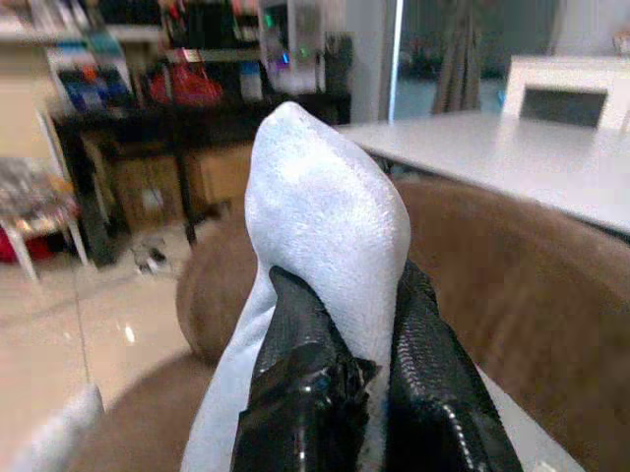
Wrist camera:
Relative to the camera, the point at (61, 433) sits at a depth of 65.3 cm.
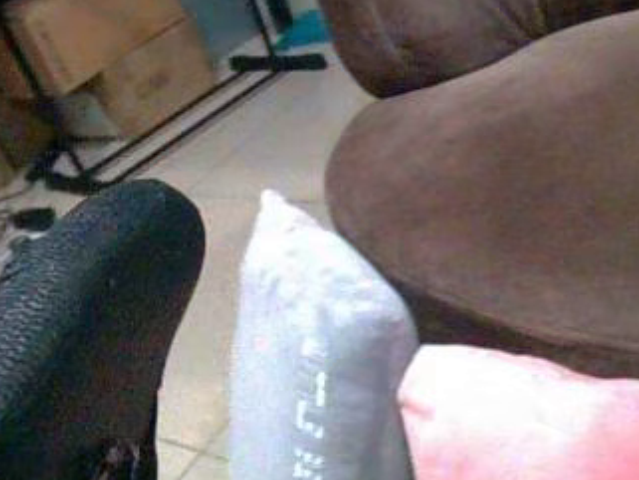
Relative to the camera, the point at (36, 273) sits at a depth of 7.5 cm.
